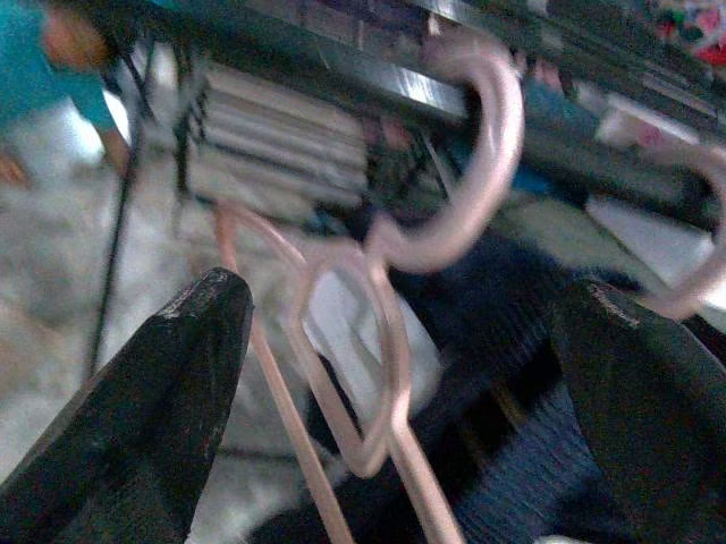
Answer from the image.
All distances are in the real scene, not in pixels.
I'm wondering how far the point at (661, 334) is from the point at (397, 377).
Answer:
11.4 cm
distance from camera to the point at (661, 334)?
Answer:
7.1 cm
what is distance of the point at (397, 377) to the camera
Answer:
17.5 cm
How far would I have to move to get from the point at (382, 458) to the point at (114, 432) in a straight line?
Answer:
14.1 cm
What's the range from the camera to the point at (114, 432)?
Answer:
5.6 cm
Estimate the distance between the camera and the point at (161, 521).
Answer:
6.3 cm
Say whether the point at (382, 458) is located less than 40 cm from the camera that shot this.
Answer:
Yes
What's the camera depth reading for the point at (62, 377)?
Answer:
80.7 cm
